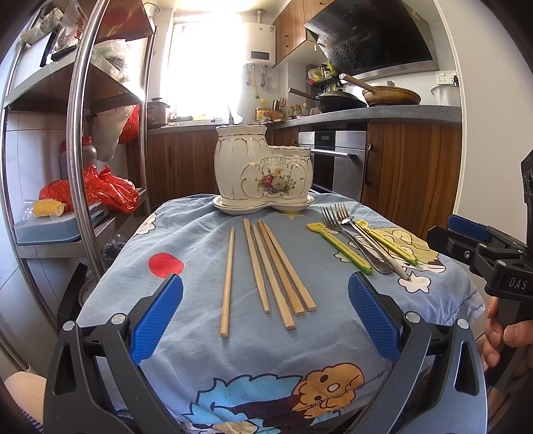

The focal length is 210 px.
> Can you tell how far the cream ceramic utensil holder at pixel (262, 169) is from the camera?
32 cm, roughly.
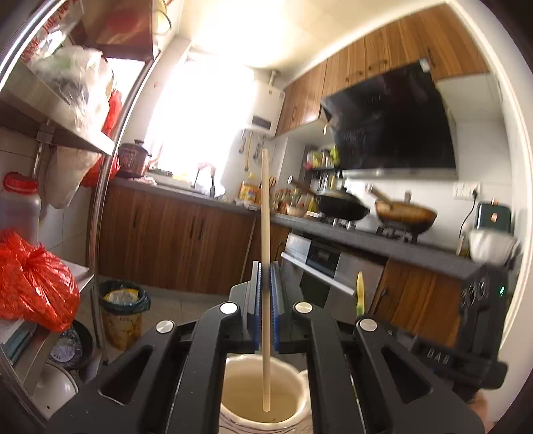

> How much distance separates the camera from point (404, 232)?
It's roughly 72 cm from the lens.
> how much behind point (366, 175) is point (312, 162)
Close to 44 cm.
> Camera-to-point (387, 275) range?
52 cm.
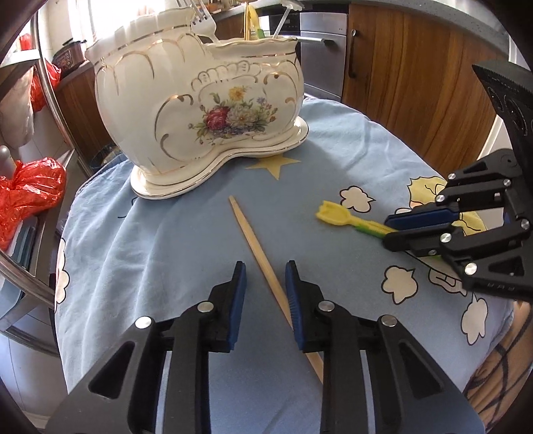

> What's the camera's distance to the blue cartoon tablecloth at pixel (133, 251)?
I'd estimate 13 cm.
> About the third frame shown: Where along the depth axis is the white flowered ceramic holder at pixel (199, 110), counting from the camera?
I'd estimate 12 cm.
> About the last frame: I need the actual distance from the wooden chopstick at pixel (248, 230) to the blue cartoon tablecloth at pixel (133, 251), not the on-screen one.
That's roughly 9 cm.
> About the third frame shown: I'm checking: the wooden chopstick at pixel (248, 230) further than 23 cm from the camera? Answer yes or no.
no
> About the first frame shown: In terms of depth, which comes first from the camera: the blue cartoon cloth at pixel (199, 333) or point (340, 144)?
That would be the blue cartoon cloth at pixel (199, 333).
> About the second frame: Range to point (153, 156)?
172 cm from the camera.
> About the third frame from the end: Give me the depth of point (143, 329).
About 6 cm.
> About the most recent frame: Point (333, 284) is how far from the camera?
Roughly 12 cm from the viewpoint.
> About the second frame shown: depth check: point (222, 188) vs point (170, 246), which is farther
Looks like point (222, 188).
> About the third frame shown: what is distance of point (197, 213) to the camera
It's roughly 16 cm from the lens.
